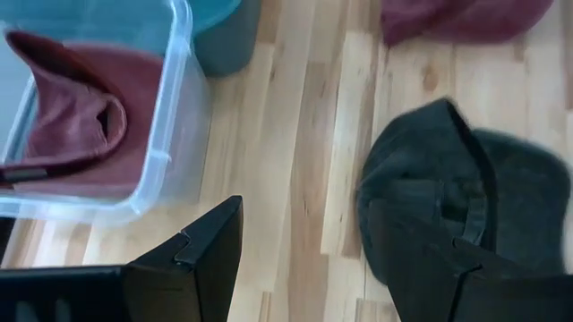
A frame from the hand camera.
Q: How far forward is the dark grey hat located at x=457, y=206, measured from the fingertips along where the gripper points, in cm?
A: The forward offset of the dark grey hat located at x=457, y=206 from the gripper's fingertips along the approach axis is 18.5 cm.
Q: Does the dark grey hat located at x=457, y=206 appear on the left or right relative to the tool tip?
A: The dark grey hat located at x=457, y=206 is positioned to the gripper's right.
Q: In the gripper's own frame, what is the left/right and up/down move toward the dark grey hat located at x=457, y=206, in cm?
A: To center the dark grey hat located at x=457, y=206 on the tool axis, the gripper moves 17.4 cm right and 9.7 cm down.
